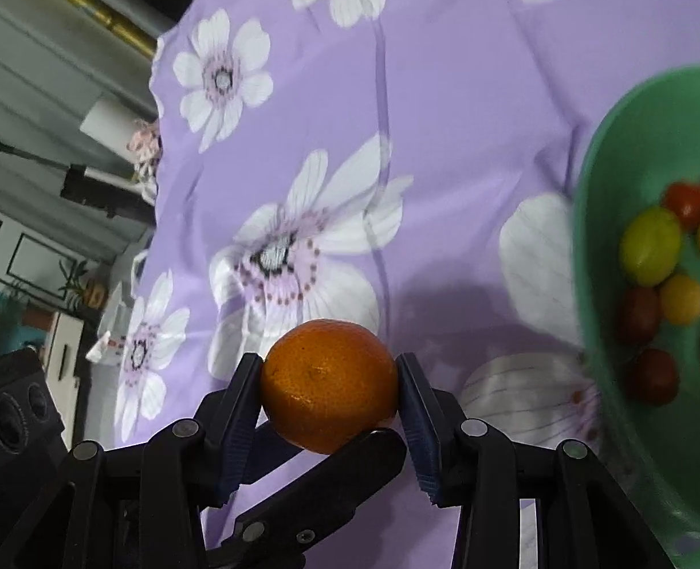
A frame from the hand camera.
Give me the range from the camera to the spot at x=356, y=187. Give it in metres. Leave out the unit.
0.295
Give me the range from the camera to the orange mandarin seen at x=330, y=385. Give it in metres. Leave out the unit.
0.099
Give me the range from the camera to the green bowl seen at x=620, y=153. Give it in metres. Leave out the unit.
0.119
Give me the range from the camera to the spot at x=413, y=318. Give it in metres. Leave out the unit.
0.224
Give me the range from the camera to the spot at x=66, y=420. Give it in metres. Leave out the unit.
1.388
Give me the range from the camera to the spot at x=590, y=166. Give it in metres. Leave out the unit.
0.111
